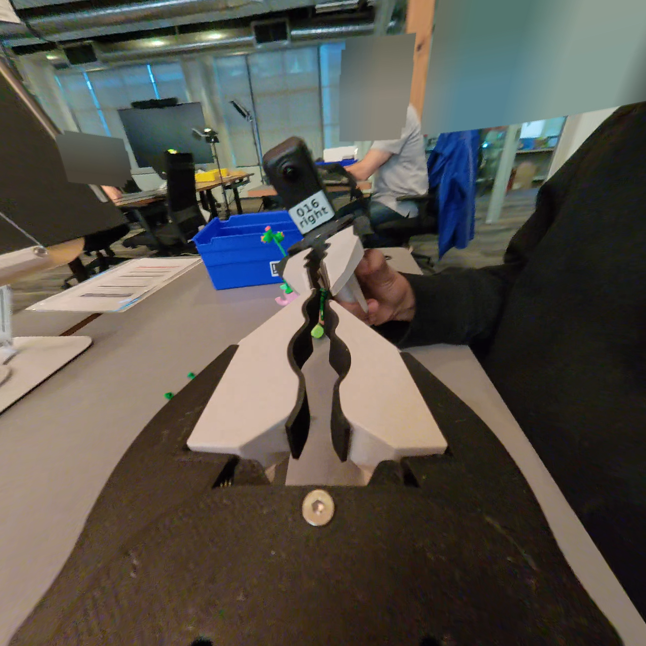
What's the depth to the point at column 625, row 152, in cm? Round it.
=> It's roughly 22 cm from the lens.
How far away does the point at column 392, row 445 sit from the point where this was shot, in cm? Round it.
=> Approximately 6 cm.
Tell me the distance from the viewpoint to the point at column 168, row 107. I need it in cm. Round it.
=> It's 464 cm away.
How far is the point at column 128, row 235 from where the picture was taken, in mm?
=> 3131 mm from the camera.
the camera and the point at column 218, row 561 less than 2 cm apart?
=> no
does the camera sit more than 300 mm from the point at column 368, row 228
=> no
